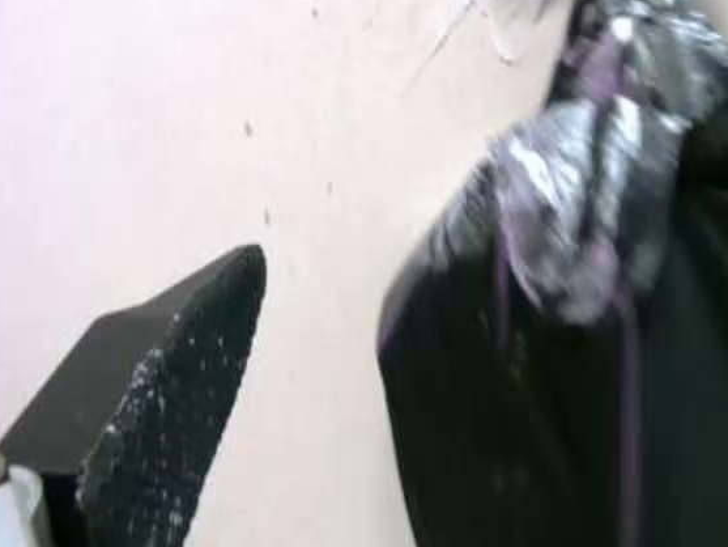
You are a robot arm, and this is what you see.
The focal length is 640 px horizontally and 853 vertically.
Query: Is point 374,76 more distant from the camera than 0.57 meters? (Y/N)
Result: N
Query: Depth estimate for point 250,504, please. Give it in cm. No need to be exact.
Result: 44 centimeters
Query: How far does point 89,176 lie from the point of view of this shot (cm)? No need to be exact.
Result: 51 centimeters
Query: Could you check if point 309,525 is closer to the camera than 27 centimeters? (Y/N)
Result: N
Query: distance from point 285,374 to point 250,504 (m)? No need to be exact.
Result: 0.08 meters
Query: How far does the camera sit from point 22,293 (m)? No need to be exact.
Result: 0.58 meters
